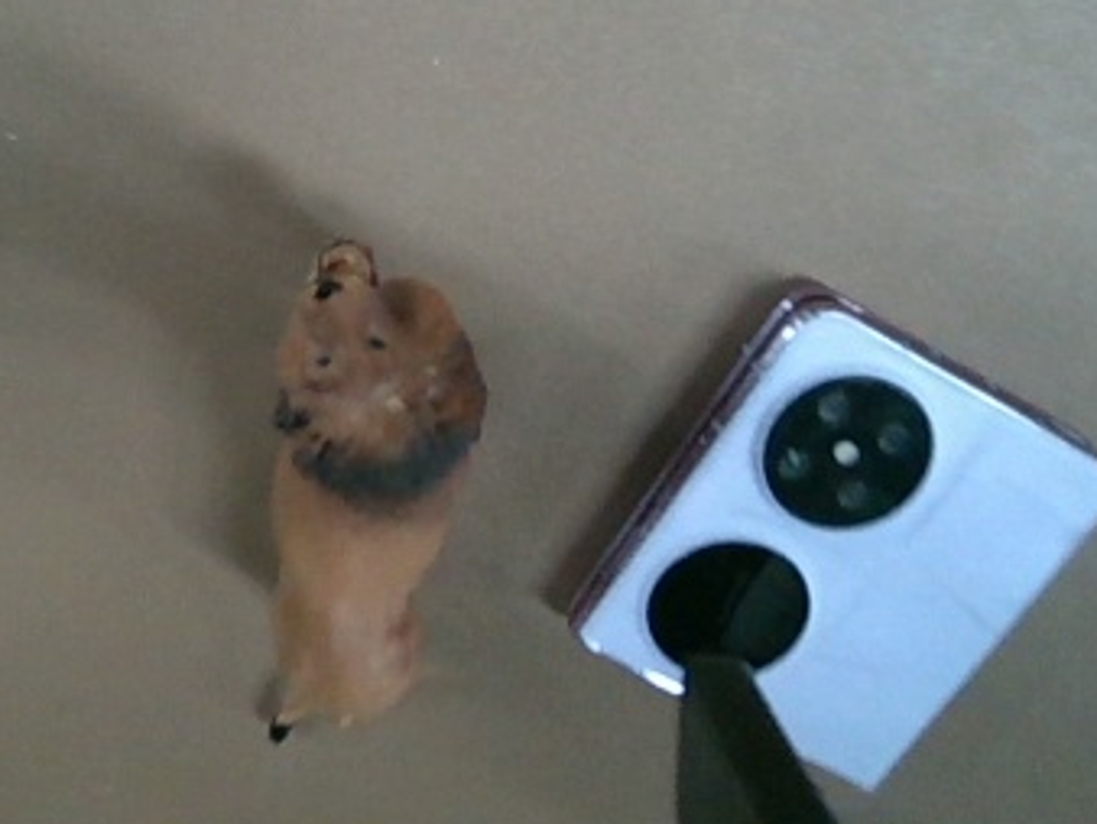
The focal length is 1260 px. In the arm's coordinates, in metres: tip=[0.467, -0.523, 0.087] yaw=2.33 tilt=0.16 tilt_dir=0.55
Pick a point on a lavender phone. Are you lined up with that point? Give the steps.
Lavender phone: pixel (855, 523)
Going straight down, the gripper lands at: (336, 590)
Error right in the picture ≈ 0.094 m
Error up in the picture ≈ -0.007 m (measured in the arm's xy plane; from this camera angle, the point appears above the landing spot)
Picture right, in the arm's axes = (cos(yaw), sin(yaw)) = (cos(2.33), sin(2.33)) = (-0.688, 0.725)
Picture up, in the arm's axes = (-sin(yaw), cos(yaw)) = (-0.725, -0.688)
Move = error right * picture right + error up * picture up = 0.094 * (-0.688, 0.725) + (-0.007) * (-0.725, -0.688) = (-0.060, 0.073) m
New position = tip + move = (0.467, -0.523) + (-0.060, 0.073) = (0.407, -0.450) m
Length of the move = sqrt((-0.060)^2 + 0.073^2) = 0.094 m
Lined up (within 0.02 m)? 0.094 >= 0.02, so no
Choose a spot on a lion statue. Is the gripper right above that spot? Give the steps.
Lion statue: pixel (368, 510)
Going straight down, the gripper lands at: (336, 590)
Error right in the picture ≈ 0.005 m
Error up in the picture ≈ 0.017 m
Picture right, in the arm's axes = (cos(yaw), sin(yaw)) = (cos(2.33), sin(2.33)) = (-0.688, 0.725)
Picture up, in the arm's axes = (-sin(yaw), cos(yaw)) = (-0.725, -0.688)
Move = error right * picture right + error up * picture up = 0.005 * (-0.688, 0.725) + 0.017 * (-0.725, -0.688) = (-0.016, -0.008) m
New position = tip + move = (0.467, -0.523) + (-0.016, -0.008) = (0.451, -0.531) m
Length of the move = sqrt((-0.016)^2 + (-0.008)^2) = 0.018 m
Lined up (within 0.02 m)? 0.018 < 0.02, so yes
